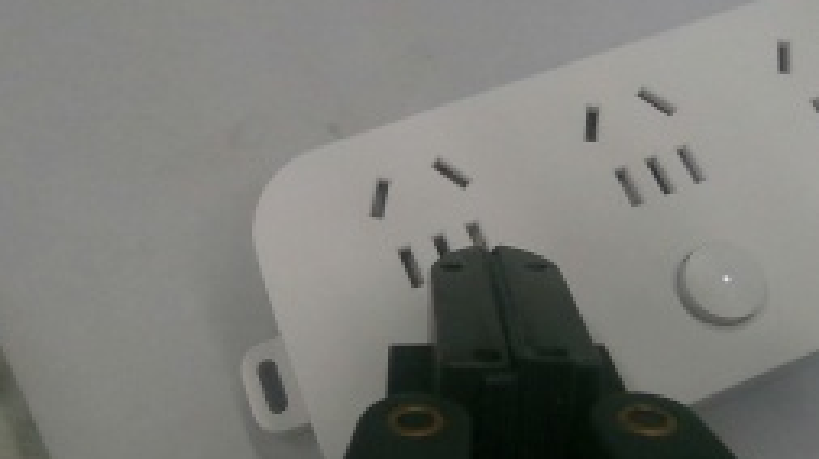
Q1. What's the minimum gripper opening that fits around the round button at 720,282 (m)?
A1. 0.014

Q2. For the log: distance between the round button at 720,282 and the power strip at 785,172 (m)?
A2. 0.027

